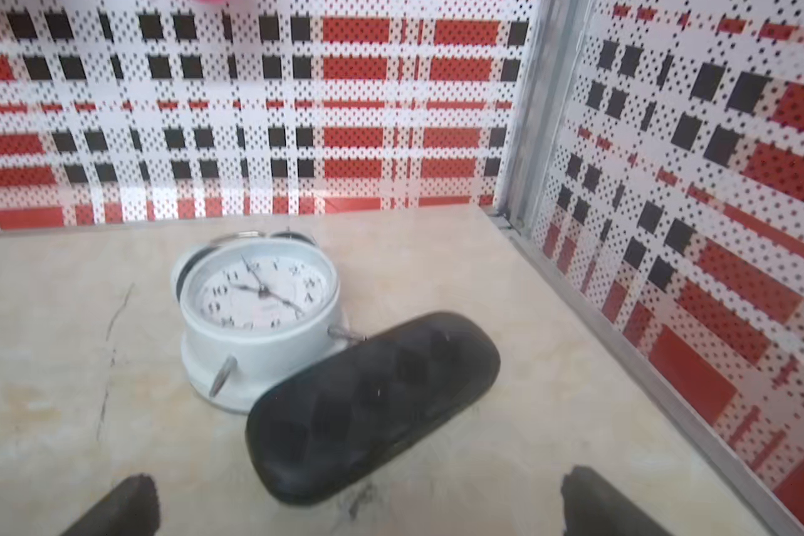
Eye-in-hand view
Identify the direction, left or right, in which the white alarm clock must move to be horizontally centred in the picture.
right
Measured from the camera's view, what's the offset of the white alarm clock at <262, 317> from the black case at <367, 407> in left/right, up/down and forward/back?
6.4 centimeters to the left, then 4.2 centimeters up, then 3.2 centimeters forward
